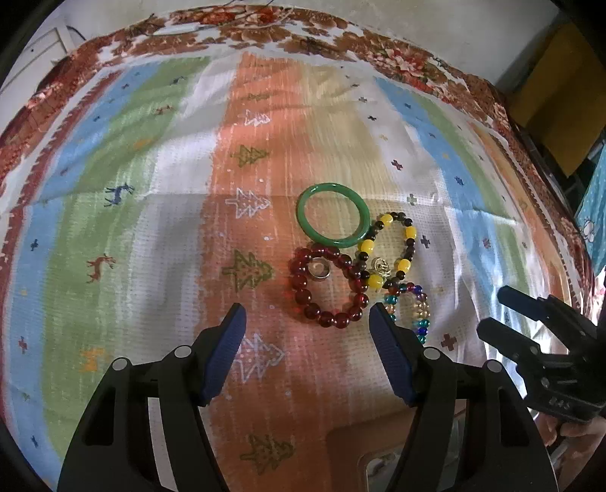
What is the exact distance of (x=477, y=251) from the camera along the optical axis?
0.27 m

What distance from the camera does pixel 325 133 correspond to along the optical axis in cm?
28.5

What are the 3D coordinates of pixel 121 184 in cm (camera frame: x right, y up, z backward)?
(-19.8, 7.0, -18.2)

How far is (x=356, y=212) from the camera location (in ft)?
0.78

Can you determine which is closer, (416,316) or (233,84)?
(416,316)

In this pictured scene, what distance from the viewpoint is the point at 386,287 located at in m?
0.21

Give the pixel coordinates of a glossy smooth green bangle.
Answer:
[333,216]

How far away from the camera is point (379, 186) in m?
0.26

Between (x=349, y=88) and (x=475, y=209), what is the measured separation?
32.1 centimetres

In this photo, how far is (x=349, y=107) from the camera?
0.34 m

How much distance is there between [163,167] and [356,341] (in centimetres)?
25.8

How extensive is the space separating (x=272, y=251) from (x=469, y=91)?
3.438 ft

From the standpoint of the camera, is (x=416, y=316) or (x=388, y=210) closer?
(x=416, y=316)

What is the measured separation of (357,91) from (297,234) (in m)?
0.35

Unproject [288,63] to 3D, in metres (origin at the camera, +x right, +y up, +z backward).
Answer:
(-0.040, 0.393, -0.372)

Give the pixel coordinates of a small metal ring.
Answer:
(318,271)

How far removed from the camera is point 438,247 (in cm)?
24.7

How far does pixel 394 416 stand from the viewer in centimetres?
15.6

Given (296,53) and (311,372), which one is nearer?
(311,372)
